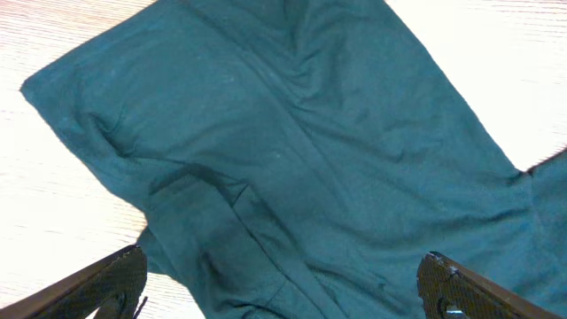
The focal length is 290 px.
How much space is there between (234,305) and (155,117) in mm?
233

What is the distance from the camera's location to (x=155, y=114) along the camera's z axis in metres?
0.34

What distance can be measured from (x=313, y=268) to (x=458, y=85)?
10.91 inches

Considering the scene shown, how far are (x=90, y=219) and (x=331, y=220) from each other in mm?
275

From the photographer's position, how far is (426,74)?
0.34m

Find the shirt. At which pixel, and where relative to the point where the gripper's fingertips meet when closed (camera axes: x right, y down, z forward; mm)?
(310,151), offset (31, -43, 240)

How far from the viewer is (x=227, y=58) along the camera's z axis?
343mm

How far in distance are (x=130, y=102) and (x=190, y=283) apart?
0.721 feet

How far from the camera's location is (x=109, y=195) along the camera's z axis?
1.074 ft

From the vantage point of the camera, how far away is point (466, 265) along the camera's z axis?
0.33 meters

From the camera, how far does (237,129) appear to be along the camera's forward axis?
1.101 ft

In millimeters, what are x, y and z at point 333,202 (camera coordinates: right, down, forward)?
(56, 48, 331)

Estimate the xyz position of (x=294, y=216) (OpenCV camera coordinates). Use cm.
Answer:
(1.1, 6.4, 32.9)

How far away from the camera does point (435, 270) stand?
0.09 m

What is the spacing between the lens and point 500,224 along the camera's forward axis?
332mm
